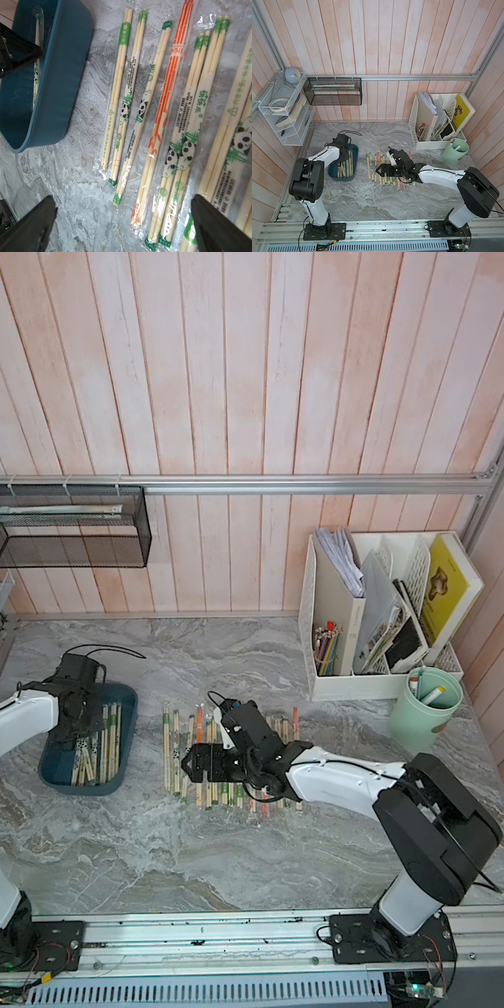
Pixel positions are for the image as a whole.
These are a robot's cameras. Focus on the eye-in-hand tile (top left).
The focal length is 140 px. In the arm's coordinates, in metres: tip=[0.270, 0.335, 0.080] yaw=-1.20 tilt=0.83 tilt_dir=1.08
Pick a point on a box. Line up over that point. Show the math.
Box: pixel (51, 84)
Going straight down, the gripper lands at: (163, 183)
Gap right in the picture ≈ -0.131 m
Gap up in the picture ≈ 0.110 m
Picture right, in the arm's axes = (cos(yaw), sin(yaw)) = (cos(-1.20), sin(-1.20)) = (0.362, -0.932)
Picture up, in the arm's axes = (-sin(yaw), cos(yaw)) = (0.932, 0.362)
Move = gap right × picture right + gap up × picture up = -0.131 × (0.362, -0.932) + 0.110 × (0.932, 0.362) = (0.055, 0.162) m
Goal = tip + move = (0.270, 0.335) + (0.055, 0.162) = (0.325, 0.497) m
Distance to move = √(0.055² + 0.162²) = 0.171 m
Already lined up (within 0.02 m)? 0.171 ≥ 0.02, so no
